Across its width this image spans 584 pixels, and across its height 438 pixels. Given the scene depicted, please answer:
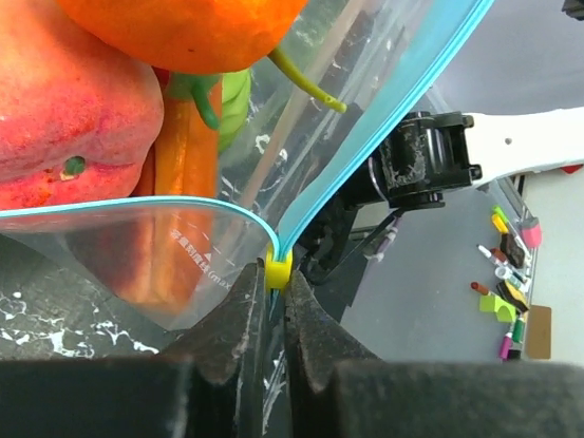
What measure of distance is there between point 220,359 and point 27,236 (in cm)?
26.4

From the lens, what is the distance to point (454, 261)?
26.79 inches

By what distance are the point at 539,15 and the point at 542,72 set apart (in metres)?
0.098

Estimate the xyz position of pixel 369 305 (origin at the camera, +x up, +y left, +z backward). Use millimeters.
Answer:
(-99, -88, -525)

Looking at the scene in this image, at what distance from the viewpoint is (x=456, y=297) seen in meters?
0.669

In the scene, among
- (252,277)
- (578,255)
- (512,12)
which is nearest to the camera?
(252,277)

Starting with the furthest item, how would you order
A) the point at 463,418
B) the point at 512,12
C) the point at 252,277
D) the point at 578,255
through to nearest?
1. the point at 578,255
2. the point at 512,12
3. the point at 252,277
4. the point at 463,418

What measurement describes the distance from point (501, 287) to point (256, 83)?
558 mm

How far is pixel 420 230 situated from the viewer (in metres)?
0.624

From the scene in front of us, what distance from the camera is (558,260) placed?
93.54 inches

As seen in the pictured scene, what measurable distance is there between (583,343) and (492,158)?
6.958 ft

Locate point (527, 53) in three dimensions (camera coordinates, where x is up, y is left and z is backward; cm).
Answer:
(23.0, -32.7, -63.7)

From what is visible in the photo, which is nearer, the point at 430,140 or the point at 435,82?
the point at 430,140

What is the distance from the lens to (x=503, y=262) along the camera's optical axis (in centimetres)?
78.3

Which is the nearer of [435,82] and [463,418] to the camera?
[463,418]

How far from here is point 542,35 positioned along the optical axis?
60.8cm

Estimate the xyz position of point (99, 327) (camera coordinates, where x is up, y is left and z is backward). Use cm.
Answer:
(-7.6, 13.4, -31.4)

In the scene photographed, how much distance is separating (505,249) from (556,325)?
5.687ft

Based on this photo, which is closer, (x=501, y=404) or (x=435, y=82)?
(x=501, y=404)

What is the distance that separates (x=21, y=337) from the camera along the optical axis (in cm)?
28.0

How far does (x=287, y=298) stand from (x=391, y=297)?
46.5 cm

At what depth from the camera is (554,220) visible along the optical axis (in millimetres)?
2526

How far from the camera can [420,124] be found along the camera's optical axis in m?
0.404
